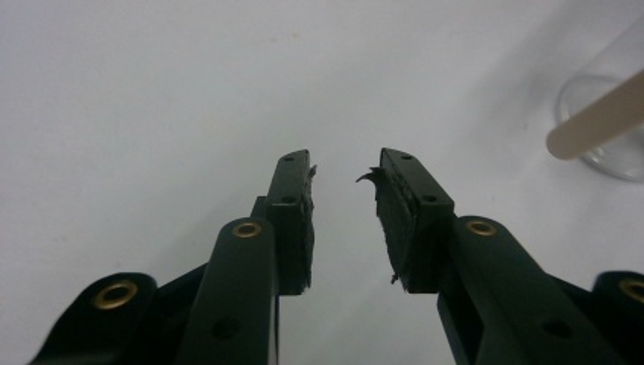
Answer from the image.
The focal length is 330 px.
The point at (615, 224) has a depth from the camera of 0.178m.
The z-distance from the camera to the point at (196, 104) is 0.197m.
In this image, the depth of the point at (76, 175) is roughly 0.179m.
